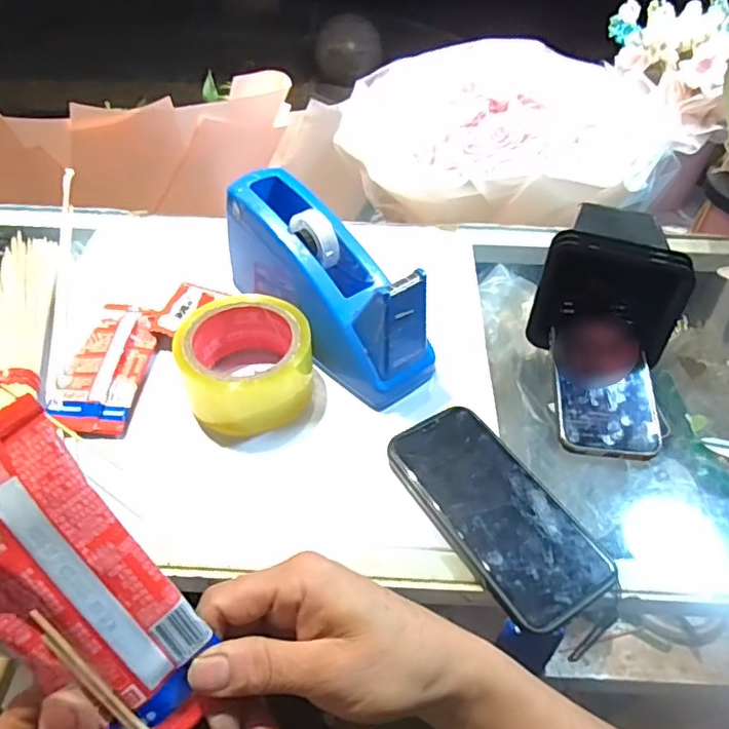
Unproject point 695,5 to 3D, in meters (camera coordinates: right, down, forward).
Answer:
(0.696, -0.755, 1.220)

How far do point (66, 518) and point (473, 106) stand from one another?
86.1 centimetres

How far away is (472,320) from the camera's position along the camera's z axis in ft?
1.746

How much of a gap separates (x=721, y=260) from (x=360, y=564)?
0.503m

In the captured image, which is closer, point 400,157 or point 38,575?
point 38,575

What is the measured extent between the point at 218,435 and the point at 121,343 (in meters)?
0.120

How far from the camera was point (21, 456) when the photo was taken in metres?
0.202

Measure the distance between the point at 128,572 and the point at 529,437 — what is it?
402 millimetres

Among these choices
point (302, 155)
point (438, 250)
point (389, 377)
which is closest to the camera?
point (389, 377)

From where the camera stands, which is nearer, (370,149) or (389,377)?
(389,377)

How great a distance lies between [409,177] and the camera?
0.811m

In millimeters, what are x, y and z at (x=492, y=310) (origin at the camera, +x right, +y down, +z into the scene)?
(127, -53, 576)

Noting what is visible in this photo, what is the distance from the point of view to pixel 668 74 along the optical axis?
47.78 inches

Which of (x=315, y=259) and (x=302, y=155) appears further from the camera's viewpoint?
(x=302, y=155)

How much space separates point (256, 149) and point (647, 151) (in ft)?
2.757

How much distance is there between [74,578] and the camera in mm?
202

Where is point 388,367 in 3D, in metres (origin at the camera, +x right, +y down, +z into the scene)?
(0.018, 0.002, 0.443)

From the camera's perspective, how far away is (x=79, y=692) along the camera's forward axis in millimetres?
205

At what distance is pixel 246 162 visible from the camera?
934mm

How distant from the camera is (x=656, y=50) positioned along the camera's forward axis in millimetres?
1224

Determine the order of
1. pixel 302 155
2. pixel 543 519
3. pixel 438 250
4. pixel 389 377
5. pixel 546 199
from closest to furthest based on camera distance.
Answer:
pixel 543 519, pixel 389 377, pixel 438 250, pixel 546 199, pixel 302 155

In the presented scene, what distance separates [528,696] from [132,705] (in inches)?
6.49

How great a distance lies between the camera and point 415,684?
239 mm
